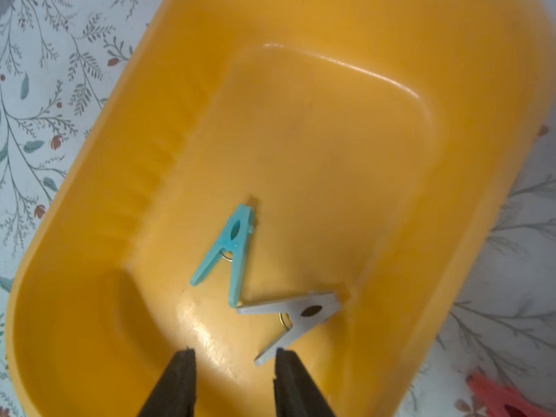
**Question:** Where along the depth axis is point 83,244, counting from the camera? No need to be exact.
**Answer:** 14 centimeters.

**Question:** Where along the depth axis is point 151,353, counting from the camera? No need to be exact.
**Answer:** 17 centimeters.

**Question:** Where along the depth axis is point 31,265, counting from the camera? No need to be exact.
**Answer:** 12 centimeters.

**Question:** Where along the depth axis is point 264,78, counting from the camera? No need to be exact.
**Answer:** 19 centimeters.

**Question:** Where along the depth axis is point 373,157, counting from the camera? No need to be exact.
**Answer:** 17 centimeters.

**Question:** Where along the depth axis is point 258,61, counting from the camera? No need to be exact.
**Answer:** 19 centimeters.

